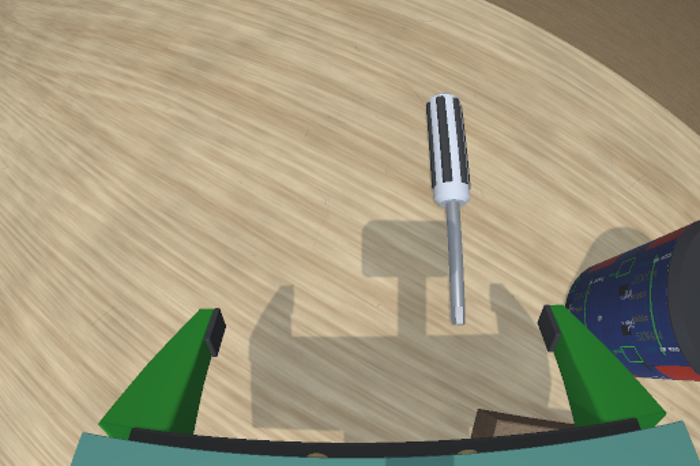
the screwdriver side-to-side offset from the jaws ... 4.3 centimeters right
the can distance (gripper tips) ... 11.9 centimeters
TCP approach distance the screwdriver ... 11.7 centimeters
